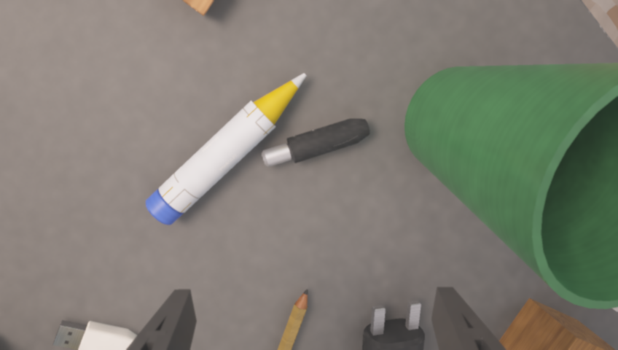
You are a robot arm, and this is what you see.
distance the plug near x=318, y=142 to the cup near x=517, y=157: 0.096 m
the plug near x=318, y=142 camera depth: 0.211 m
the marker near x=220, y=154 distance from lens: 0.199 m
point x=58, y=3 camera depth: 0.180 m
